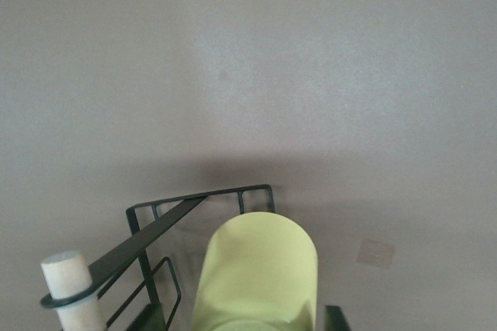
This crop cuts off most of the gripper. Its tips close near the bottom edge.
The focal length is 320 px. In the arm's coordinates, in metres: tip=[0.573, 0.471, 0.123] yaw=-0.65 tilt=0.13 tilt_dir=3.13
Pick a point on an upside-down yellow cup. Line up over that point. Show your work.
Upside-down yellow cup: pixel (255, 290)
Going straight down, the gripper lands at: (246, 316)
Error right in the picture ~ 0.007 m
Error up in the picture ~ 0.023 m
Picture right, in the arm's axes = (cos(yaw), sin(yaw)) = (cos(-0.65), sin(-0.65)) = (0.796, -0.605)
Picture up, in the arm's axes = (-sin(yaw), cos(yaw)) = (0.605, 0.796)
Move = error right * picture right + error up * picture up = 0.007 * (0.796, -0.605) + 0.023 * (0.605, 0.796) = (0.019, 0.014) m
New position = tip + move = (0.573, 0.471) + (0.019, 0.014) = (0.592, 0.485) m
Length of the move = sqrt(0.019**2 + 0.014**2) = 0.024 m
Lined up already (within 0.02 m)? 0.024 >= 0.02, so no
